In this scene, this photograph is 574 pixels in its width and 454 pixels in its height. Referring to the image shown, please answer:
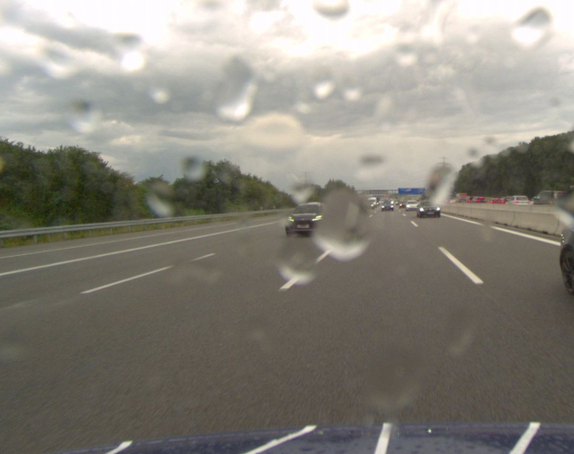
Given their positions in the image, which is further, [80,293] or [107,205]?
[107,205]

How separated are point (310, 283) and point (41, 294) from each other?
541cm

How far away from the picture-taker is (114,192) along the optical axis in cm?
4695

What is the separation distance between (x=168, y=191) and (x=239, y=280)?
51.6 m

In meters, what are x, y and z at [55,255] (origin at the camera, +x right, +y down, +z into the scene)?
(-8.12, 0.97, 18.71)

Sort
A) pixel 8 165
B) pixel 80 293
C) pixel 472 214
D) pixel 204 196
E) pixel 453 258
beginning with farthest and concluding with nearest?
pixel 204 196 → pixel 8 165 → pixel 472 214 → pixel 453 258 → pixel 80 293

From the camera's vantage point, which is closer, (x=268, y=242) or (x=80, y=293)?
(x=80, y=293)

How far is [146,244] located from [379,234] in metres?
10.5

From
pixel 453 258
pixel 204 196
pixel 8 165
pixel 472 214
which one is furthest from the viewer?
pixel 204 196

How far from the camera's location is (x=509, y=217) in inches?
846

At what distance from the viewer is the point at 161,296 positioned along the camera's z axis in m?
9.06

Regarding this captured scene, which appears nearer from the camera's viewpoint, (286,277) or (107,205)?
(286,277)

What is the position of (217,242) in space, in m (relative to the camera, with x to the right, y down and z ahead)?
(-2.78, 0.63, 20.90)

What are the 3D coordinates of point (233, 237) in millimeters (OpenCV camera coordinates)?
(-2325, 502, 23064)

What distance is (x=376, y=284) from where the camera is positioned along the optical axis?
8.49 meters

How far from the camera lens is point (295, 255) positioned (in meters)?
14.3

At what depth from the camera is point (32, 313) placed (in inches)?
335

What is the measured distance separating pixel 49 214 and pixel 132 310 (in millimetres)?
35381

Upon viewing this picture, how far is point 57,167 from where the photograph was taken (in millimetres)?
41875

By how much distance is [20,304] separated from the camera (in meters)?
9.43

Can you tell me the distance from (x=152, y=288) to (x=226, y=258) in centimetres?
476

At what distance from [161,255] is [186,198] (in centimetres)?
5718

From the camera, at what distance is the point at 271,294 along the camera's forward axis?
8397 millimetres
